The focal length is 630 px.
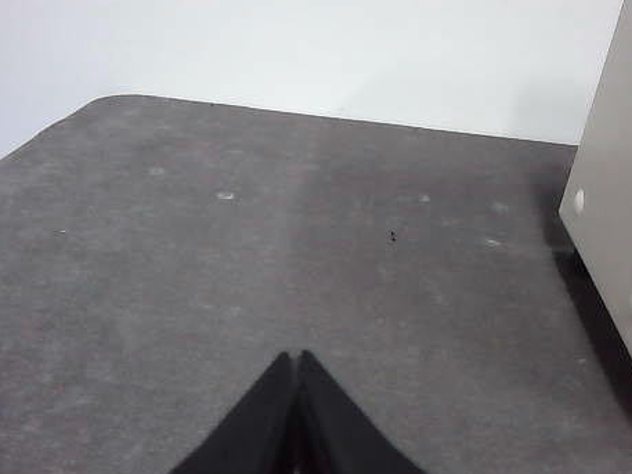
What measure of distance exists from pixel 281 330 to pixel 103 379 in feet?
0.337

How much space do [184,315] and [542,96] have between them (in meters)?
0.499

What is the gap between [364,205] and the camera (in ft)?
1.738

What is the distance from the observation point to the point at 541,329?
0.396 meters

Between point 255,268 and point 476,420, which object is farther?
point 255,268

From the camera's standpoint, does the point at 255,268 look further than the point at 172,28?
No

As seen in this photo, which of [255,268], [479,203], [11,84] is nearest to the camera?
[255,268]

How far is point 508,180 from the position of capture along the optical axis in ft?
2.001

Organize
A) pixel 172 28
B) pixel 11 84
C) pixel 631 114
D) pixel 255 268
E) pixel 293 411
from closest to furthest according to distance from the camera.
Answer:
pixel 293 411 < pixel 631 114 < pixel 255 268 < pixel 172 28 < pixel 11 84

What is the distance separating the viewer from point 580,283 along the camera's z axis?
1.479 feet

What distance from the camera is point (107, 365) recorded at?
1.082 feet

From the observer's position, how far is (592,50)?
667 millimetres

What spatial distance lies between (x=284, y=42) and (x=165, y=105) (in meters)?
0.156

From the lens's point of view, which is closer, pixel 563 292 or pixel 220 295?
pixel 220 295

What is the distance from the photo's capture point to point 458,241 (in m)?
0.489

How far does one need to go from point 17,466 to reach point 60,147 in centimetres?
37.7

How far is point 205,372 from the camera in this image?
0.332m

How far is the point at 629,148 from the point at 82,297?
0.333 meters

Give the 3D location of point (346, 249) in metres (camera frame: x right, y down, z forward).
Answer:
(0.022, 0.009, 0.462)

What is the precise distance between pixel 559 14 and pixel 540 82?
2.80 inches

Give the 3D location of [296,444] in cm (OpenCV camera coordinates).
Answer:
(-0.3, 3.7, 11.3)

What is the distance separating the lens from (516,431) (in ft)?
1.044

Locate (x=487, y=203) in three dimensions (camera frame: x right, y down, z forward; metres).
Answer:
(0.150, -0.029, 0.555)
